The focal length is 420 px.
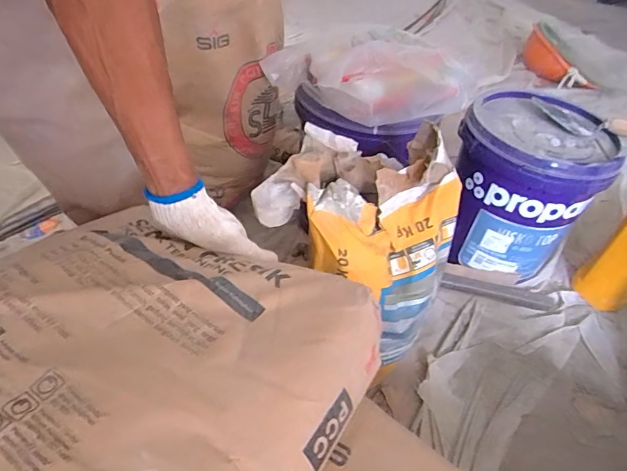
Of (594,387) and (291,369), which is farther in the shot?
(594,387)

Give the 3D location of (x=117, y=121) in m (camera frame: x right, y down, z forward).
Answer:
(-0.174, -0.102, 0.380)

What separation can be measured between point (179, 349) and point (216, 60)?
1.816 feet

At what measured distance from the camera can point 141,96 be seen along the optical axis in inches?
14.29

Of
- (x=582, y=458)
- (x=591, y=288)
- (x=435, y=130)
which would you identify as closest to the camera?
(x=435, y=130)

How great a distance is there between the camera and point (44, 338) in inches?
13.42

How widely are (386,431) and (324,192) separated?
31.1 centimetres

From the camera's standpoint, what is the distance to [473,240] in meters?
0.896

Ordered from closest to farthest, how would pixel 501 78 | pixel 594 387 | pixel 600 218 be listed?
1. pixel 594 387
2. pixel 600 218
3. pixel 501 78

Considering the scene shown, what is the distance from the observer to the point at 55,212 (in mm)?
1028

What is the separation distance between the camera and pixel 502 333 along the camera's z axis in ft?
2.858

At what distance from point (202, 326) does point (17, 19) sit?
307 mm

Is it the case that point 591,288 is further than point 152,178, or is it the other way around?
point 591,288

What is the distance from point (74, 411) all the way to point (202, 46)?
0.589 m

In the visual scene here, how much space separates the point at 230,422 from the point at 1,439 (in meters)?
0.147

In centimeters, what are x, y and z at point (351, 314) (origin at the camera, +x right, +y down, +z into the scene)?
(3.4, 7.0, 36.9)

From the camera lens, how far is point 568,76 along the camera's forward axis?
5.195 ft

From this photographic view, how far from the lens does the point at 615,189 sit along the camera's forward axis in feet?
3.724

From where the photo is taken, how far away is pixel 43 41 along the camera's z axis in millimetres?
385

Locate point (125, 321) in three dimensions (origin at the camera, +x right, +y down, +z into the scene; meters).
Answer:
(-0.156, 0.072, 0.354)

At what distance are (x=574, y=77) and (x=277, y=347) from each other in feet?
5.820

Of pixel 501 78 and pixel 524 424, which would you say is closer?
pixel 524 424

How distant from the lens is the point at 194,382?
0.312m
